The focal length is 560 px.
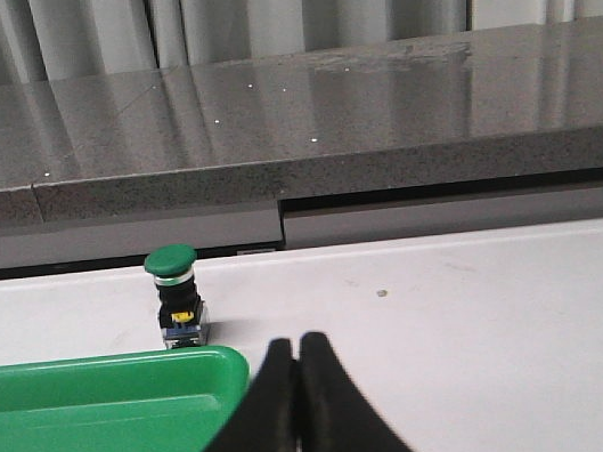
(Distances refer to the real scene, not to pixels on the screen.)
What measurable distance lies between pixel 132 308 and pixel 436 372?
0.872 feet

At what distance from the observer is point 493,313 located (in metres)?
0.44

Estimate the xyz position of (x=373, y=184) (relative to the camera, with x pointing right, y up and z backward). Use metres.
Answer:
(0.067, 0.039, -0.523)

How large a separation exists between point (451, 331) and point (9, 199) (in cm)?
41.2

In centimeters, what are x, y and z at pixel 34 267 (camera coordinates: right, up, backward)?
(-27.5, -4.3, -57.9)

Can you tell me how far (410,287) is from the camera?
0.48 metres

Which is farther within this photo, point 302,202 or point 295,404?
point 302,202

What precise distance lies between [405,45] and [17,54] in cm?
71.3

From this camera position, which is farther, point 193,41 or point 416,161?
point 193,41

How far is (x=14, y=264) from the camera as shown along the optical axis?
1.887 ft

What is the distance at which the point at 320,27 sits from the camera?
1.05m

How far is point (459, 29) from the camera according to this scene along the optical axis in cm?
106.2

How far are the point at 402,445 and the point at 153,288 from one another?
0.47 m

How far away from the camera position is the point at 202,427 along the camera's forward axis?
0.36m

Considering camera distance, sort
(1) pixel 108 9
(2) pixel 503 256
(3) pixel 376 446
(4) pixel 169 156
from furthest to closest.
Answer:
(1) pixel 108 9 → (4) pixel 169 156 → (2) pixel 503 256 → (3) pixel 376 446

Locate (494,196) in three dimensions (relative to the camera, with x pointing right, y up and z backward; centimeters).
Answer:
(18.7, 2.8, -55.0)

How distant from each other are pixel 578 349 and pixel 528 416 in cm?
7.7

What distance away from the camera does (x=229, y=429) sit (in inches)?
3.12

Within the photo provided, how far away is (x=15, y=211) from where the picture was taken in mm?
531

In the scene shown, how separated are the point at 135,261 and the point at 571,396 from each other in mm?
410

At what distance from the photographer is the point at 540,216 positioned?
1.832 feet

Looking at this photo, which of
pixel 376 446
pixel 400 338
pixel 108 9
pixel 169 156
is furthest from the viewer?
pixel 108 9

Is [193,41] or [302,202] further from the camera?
[193,41]
